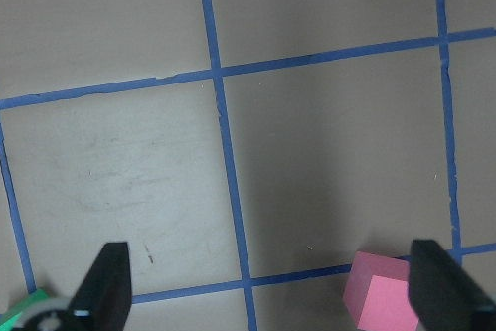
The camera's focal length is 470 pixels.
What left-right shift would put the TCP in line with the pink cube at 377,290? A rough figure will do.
5 in to the right

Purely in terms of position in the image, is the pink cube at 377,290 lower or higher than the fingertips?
Lower

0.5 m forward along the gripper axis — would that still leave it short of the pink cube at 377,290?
No

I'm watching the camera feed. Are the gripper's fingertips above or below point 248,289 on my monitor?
Above

